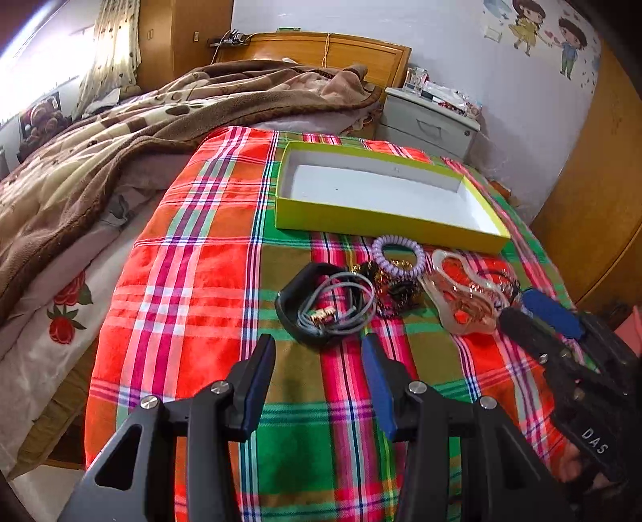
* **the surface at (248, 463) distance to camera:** 103 mm.
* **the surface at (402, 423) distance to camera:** 64 mm.
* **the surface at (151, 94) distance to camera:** 757 mm.
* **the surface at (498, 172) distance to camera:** 950 mm.
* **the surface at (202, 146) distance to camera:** 339 mm.
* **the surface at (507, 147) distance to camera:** 909 mm.
